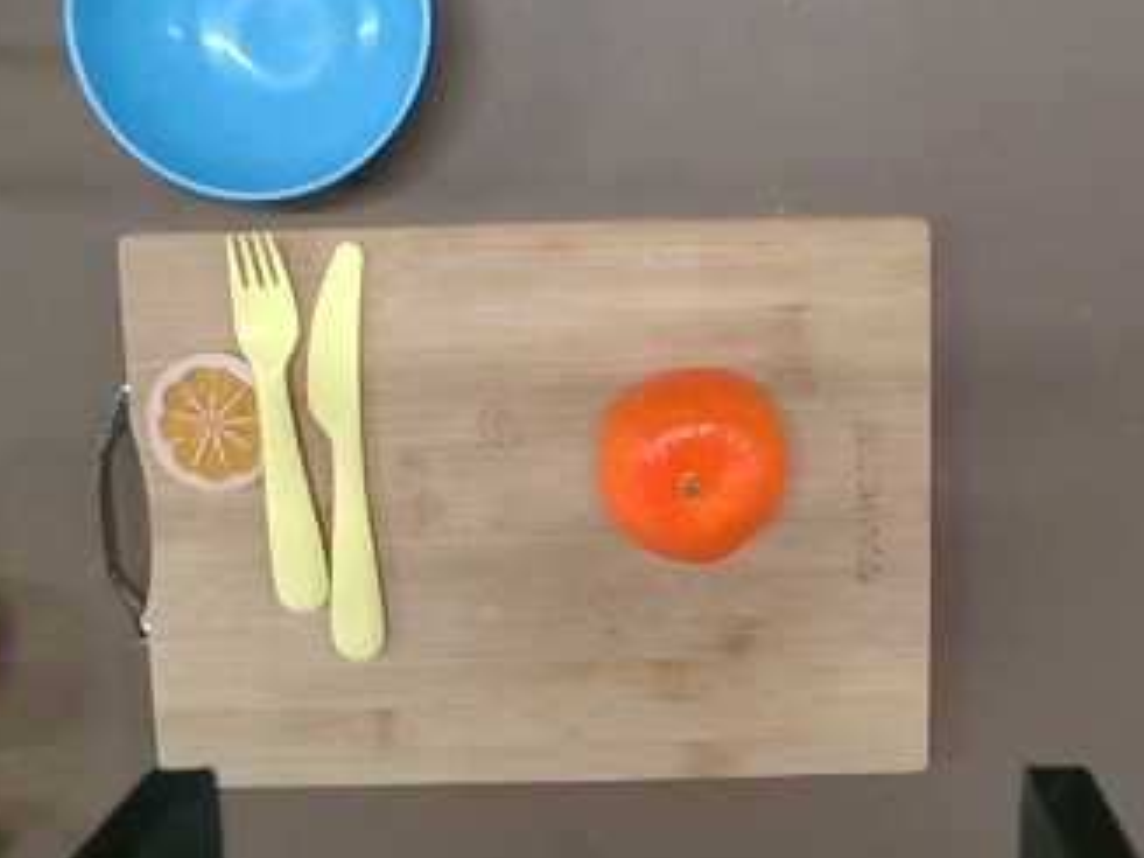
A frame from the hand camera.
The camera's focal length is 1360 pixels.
[request] Would the orange at (694, 443) turn out too wide for fingers spreading to 0.2 m? Answer yes or no.
[reply] No
[request] How must the orange at (694, 443) translate in the camera frame (left/right, up/down, forward/back) to arrive where the wooden cutting board at (554, 653) is? I need it in metres. Positive means right and down and forward.
[reply] (-0.060, 0.097, 0.071)
